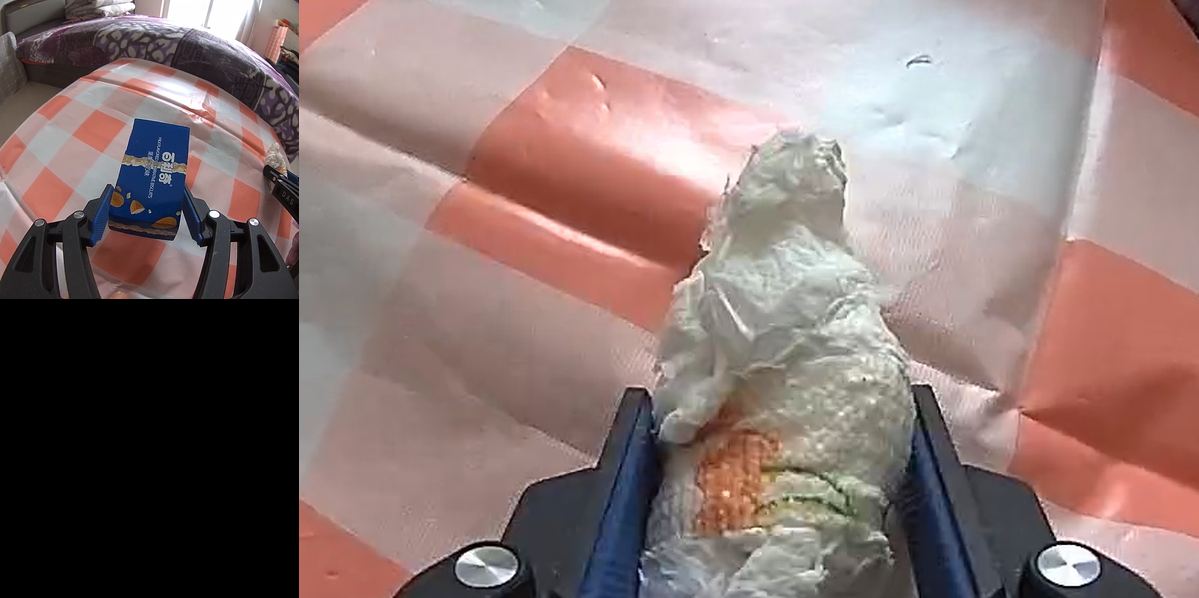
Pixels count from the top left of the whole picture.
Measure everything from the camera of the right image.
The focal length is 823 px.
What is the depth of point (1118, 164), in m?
0.172
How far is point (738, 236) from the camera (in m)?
0.114
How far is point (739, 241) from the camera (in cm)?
11.3
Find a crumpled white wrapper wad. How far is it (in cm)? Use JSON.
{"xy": [784, 277], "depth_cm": 10.9}
